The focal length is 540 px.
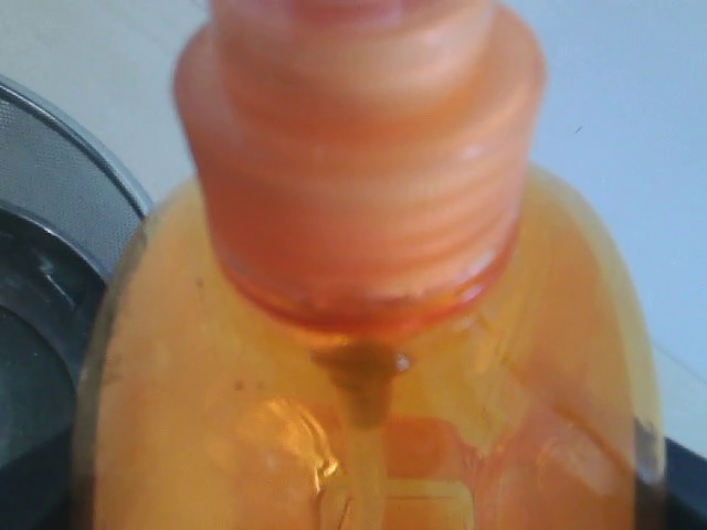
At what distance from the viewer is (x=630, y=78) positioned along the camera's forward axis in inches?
12.42

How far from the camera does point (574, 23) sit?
32.3 cm

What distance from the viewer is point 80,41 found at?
296mm

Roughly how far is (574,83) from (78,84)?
279 millimetres

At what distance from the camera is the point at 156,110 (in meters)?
0.300

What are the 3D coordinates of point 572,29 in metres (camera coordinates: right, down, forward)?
(0.130, -0.126, 0.324)

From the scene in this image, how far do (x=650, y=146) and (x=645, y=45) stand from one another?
0.056 m

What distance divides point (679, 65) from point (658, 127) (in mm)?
34

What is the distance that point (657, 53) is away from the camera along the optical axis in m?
0.304

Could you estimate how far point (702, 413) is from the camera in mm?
342

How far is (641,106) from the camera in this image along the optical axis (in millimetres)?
316

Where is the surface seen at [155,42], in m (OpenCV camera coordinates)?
(-0.116, -0.117, 0.323)

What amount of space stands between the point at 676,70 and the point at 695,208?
0.078 metres

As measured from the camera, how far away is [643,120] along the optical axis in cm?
31.8

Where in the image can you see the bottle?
[365,332]
